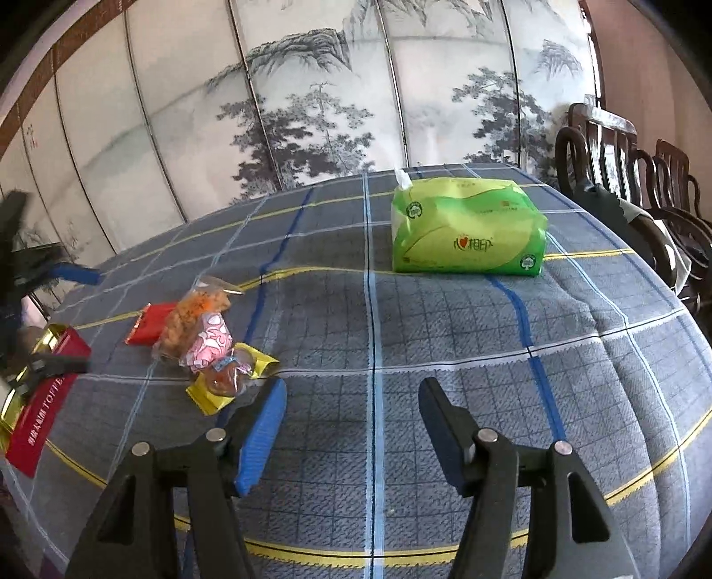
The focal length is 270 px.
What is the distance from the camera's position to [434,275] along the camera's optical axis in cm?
21.7

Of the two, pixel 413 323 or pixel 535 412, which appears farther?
pixel 413 323

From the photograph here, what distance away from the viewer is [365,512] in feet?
0.34

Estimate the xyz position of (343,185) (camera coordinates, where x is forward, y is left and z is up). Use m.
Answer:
(0.474, 0.013, 0.227)

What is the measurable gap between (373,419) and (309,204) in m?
0.38

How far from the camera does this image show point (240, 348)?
0.627 feet

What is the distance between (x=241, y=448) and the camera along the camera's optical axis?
0.224 ft

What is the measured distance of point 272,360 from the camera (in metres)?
0.18

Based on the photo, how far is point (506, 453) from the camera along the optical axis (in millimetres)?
62

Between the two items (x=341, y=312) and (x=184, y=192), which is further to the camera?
(x=184, y=192)

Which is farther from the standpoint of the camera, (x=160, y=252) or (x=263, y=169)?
(x=263, y=169)

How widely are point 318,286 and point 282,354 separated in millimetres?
67

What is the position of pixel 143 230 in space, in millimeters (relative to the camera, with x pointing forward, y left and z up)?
(1003, 999, 376)

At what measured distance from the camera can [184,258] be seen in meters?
0.38

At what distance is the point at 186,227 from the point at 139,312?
31.7cm

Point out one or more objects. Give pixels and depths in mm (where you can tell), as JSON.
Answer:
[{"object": "gold tin", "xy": [48, 340]}, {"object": "yellow-wrapped sweet", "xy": [232, 379], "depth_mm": 164}, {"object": "pink-and-white patterned wrapper", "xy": [208, 338], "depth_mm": 179}]

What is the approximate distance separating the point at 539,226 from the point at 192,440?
301 millimetres

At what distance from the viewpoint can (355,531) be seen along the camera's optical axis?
9.7 cm
